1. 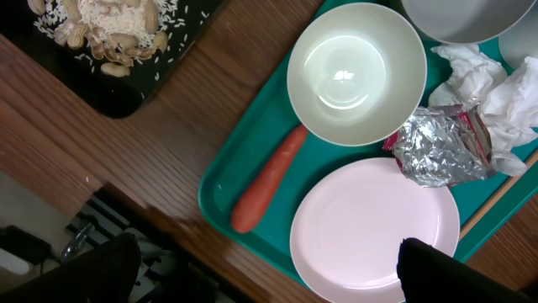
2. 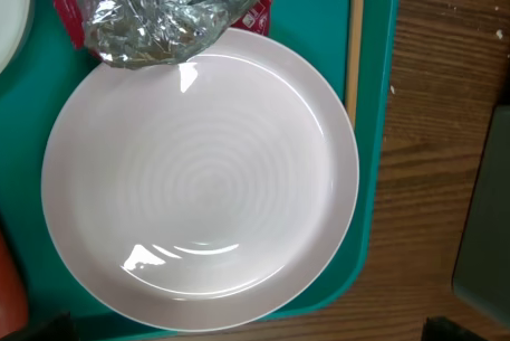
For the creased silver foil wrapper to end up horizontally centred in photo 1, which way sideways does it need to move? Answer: left
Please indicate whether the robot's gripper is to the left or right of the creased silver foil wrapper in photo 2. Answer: right
